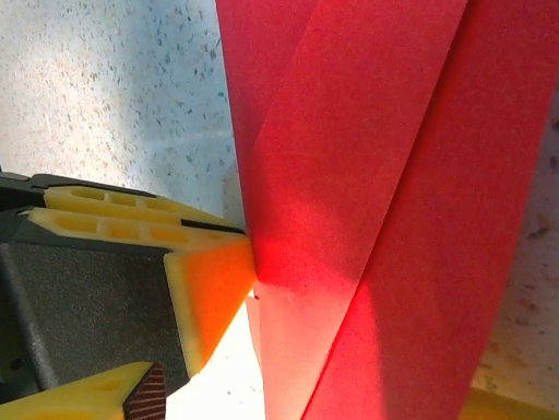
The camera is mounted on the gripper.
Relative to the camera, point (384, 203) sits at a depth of 0.08 m.
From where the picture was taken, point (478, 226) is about 0.07 m away.
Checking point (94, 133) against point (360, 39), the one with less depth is point (360, 39).
